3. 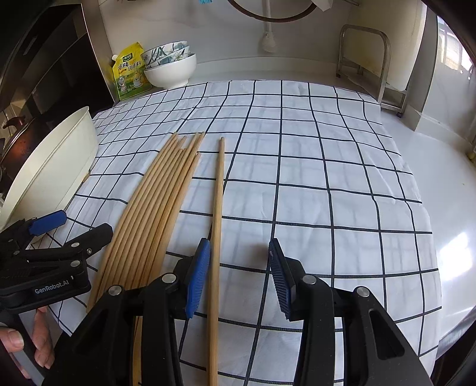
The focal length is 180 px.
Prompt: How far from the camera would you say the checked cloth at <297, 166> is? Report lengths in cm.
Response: roughly 16.9 cm

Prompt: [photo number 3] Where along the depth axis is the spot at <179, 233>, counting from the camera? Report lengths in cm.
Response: roughly 14.1 cm

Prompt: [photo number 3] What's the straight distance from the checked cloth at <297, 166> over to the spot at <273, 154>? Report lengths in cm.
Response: roughly 3.0 cm

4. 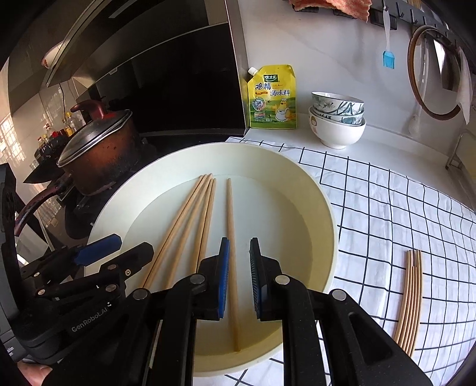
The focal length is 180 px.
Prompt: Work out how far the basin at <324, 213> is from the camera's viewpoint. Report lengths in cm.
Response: roughly 16.9 cm

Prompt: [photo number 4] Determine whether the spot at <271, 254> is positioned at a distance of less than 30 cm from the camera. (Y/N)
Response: Y

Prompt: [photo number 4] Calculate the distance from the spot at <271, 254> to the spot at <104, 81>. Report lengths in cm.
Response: roughly 78.0 cm

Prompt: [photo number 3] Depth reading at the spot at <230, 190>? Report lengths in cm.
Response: roughly 16.1 cm

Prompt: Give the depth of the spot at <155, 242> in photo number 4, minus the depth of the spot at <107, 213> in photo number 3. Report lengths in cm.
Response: 7.0 cm

